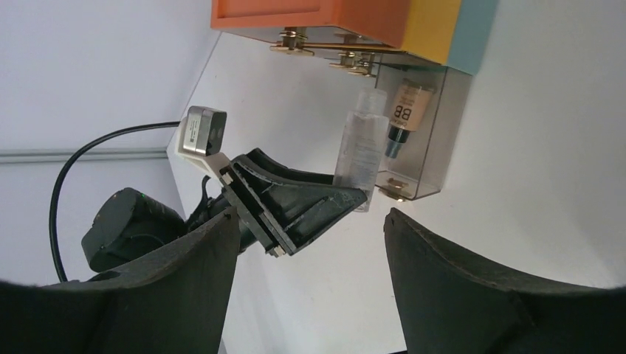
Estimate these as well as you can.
(1) Find the depth of pixel (x=12, y=181). Give it in centimeters. No need to be exact. Reply in plain English.
Solution: 79 centimeters.
(2) Between pixel (x=578, y=16) and pixel (x=23, y=204), what's closest to the camera? Reply in plain English.
Solution: The closer one is pixel (x=578, y=16).
(3) How far off is pixel (x=602, y=209) from whoever took this picture? Give it in centimeters. No need to be exact. Reply in plain English.
Solution: It's about 27 centimeters away.
(4) Who is nearer to the camera, pixel (x=492, y=99) or pixel (x=283, y=234)? Reply in plain English.
Solution: The nearer one is pixel (x=283, y=234).
(5) Estimate the distance between the camera and pixel (x=207, y=15). Give it in centimeters. No need to be exact. Reply in plain English.
Solution: It's about 69 centimeters away.
(6) Between pixel (x=578, y=16) and pixel (x=283, y=234), how far is it? Give it in centimeters. No need to be exact. Reply in plain English.
Solution: Straight line: 31 centimeters.
